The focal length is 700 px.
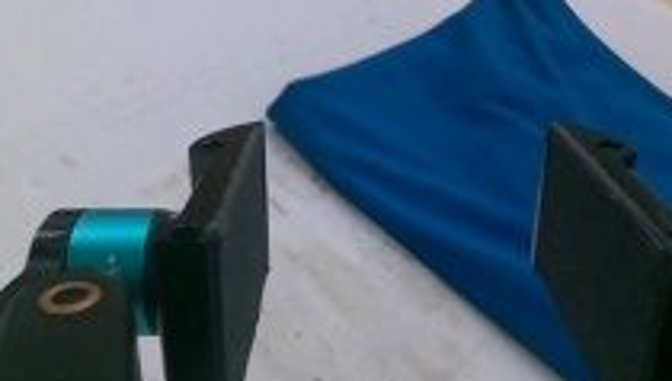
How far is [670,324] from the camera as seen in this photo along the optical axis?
7.5cm

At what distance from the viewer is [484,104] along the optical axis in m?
0.316

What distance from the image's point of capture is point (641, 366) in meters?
0.077

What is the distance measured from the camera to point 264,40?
1.111 ft

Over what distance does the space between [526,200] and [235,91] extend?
13.2 cm

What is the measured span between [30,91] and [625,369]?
26.2 cm

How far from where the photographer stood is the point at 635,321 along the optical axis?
7.9 centimetres

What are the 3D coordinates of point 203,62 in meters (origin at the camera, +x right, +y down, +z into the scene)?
(-0.061, -0.058, 0.316)

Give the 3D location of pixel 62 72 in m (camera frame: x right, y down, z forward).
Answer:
(-0.116, -0.050, 0.293)

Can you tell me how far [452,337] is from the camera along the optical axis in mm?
231

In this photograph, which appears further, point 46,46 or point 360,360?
point 46,46

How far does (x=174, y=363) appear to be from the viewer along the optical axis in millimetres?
80

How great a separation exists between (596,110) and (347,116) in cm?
12.9

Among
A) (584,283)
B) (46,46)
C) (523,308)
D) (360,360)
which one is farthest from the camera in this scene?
(46,46)

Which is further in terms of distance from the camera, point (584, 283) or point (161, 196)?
point (161, 196)

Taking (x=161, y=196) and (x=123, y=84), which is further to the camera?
(x=123, y=84)

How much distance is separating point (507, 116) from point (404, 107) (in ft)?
0.165

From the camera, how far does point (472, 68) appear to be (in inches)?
12.85

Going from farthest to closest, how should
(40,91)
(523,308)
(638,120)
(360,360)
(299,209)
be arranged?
(638,120) > (40,91) > (299,209) > (523,308) > (360,360)

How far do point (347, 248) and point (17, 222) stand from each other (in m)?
0.112

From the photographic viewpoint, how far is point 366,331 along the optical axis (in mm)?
227

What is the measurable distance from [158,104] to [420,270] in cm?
12.9

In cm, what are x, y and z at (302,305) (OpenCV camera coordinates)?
(-1.1, 3.8, 22.9)
